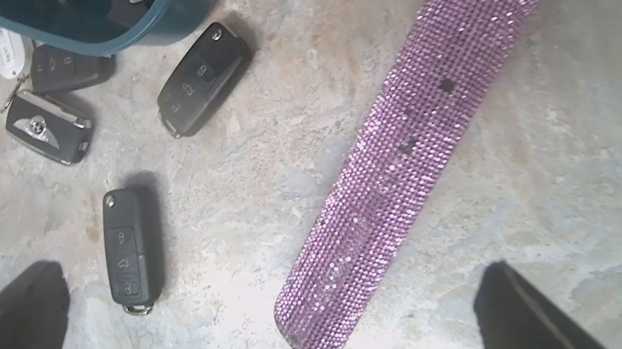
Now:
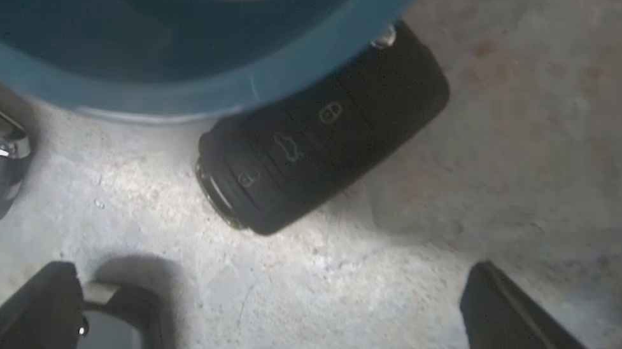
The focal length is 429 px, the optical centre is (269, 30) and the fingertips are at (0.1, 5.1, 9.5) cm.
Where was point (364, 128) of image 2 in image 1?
[215, 73]
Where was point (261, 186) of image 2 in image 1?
[181, 110]
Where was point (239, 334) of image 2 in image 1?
[189, 204]
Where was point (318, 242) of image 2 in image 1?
[218, 145]
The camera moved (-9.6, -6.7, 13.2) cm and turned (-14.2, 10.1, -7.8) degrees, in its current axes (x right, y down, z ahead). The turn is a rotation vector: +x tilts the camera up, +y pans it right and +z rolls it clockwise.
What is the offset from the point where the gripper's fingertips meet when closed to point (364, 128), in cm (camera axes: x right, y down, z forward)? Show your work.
Same point in image 1: (215, 73)
Lens distortion: small
Corrected for the turn = (215, 73) rotated by (14.2, -10.1, 7.8) degrees = (136, -48)
Disparity in x = 136 - 364 = -228 px
Pixels from centre = 136 - 269 = -133 px
Depth = (focal length · move right - pixels from centre · move ahead) / disparity = (429 · (-9.6) - (-133) · 13.2) / (-228) = (-4118.4 - (-1755.6)) / (-228) = -2362.8 / (-228) = 10.4 cm
Right of the camera ≈ 2.3 cm
Down from the camera ≈ 2.2 cm
Offset = (right, down, depth) - fingertips = (2.3, 2.2, 10.4) - (0.1, 5.1, 9.5) = (2.2, -2.9, 0.9) cm
Between the fingers? no
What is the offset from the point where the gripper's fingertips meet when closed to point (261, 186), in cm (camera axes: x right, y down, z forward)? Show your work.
Same point in image 1: (181, 110)
Lens distortion: small
Corrected for the turn = (181, 110) rotated by (14.2, -10.1, 7.8) degrees = (97, -14)
Disparity in y = -14 - 186 = -200 px
Pixels from centre = -14 - 30 = -44 px
Depth = (focal length · move down - pixels from centre · move ahead) / disparity = (429 · (-6.7) - (-44) · 13.2) / (-200) = (-2874.3 - (-580.8)) / (-200) = -2293.5 / (-200) = 11.5 cm
Right of the camera ≈ -0.2 cm
Down from the camera ≈ 3.9 cm
Offset = (right, down, depth) - fingertips = (-0.2, 3.9, 11.5) - (0.1, 5.1, 9.5) = (-0.3, -1.2, 2.0) cm
Between the fingers? no
